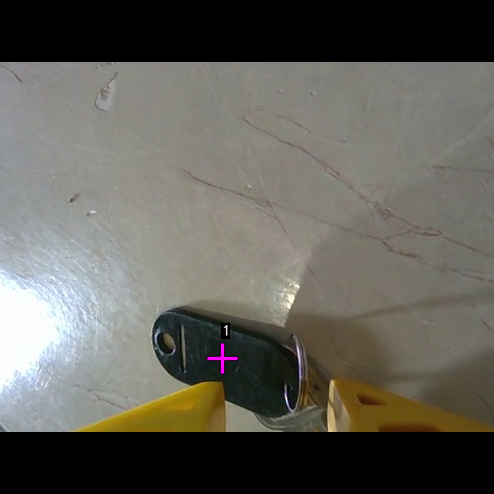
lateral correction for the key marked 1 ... left
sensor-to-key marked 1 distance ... 4in
